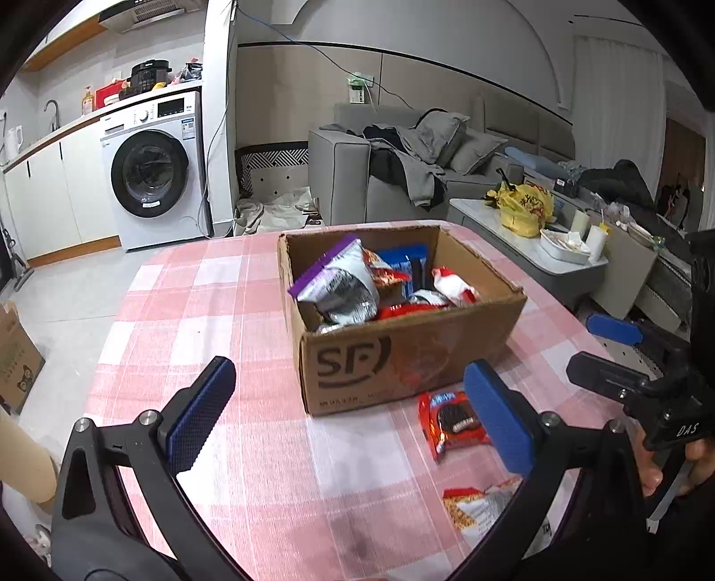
The point at <519, 167> lies at roughly 2.2 m from the camera.
The point at <314, 257> lies at roughly 0.4 m from the camera.
The point at <248, 306> lies at roughly 0.5 m from the camera.
The point at <155, 166> lies at roughly 1.6 m from the camera.
The point at <374, 51> lies at roughly 2.0 m from the camera.
